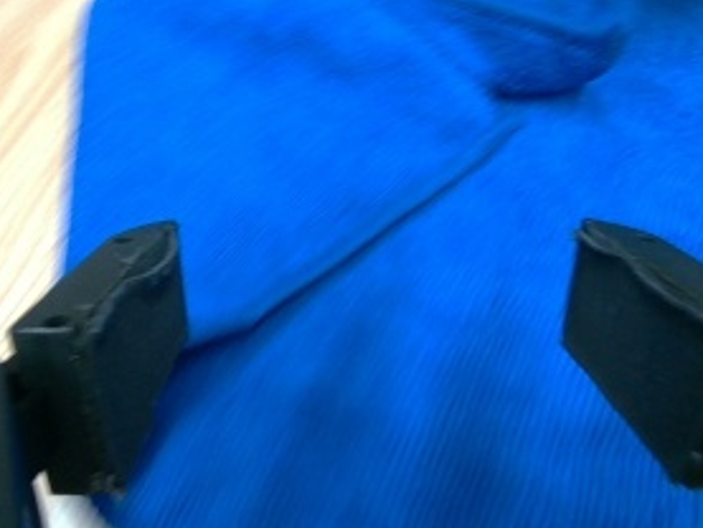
> How much more remote from the camera is the spot at pixel (196, 140) than the spot at pixel (323, 503)?
4.8cm
> The spot at pixel (371, 133) is how far from the camera?
16.8cm
> I'm wondering how far the spot at pixel (582, 331) is from the spot at pixel (196, 140).
12.5cm
> what depth is the spot at pixel (303, 265) at
14.9cm
> Which is closer to where the photo was taken from, the spot at pixel (582, 331) or the spot at pixel (326, 95)?
The spot at pixel (582, 331)
> How far away from the viewer does the spot at pixel (348, 95) sit?
17.6cm
